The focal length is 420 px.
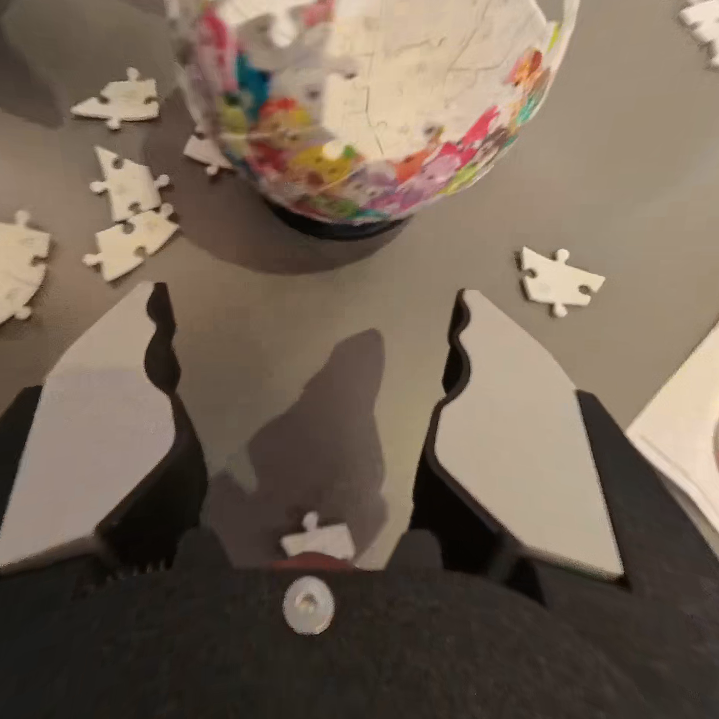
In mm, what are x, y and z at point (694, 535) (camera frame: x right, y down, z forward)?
(48, 25, 70)

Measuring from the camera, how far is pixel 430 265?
0.660ft

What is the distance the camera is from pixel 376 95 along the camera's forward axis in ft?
0.390

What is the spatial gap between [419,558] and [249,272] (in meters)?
0.154

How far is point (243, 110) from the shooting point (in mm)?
106

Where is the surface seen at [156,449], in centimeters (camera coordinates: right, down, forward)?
(-3.6, 1.5, 7.0)

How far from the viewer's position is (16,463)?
0.213 feet

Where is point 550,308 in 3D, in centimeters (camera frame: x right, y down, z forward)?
(8.8, -2.6, 20.7)

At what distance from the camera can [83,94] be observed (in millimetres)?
186

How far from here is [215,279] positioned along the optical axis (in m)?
0.183

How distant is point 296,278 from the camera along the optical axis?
18.9 centimetres

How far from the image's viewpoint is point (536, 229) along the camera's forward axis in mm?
213

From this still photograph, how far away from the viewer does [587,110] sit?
0.232 m

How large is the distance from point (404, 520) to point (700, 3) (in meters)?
0.344

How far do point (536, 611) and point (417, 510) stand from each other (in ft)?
0.105

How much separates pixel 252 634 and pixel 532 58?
0.443 ft
